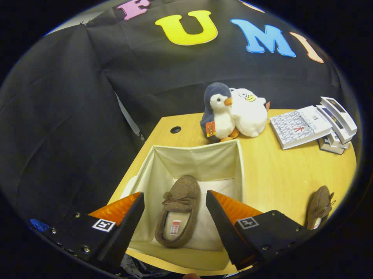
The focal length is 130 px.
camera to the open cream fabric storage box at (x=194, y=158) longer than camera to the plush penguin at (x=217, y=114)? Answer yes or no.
no

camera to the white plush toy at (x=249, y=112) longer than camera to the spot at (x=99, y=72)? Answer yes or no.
no

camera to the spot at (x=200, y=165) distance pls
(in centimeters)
28.6 cm

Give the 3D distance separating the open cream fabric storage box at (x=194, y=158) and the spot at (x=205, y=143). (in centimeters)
22.3 cm

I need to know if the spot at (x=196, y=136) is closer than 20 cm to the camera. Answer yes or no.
no

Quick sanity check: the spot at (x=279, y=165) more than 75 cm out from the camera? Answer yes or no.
no

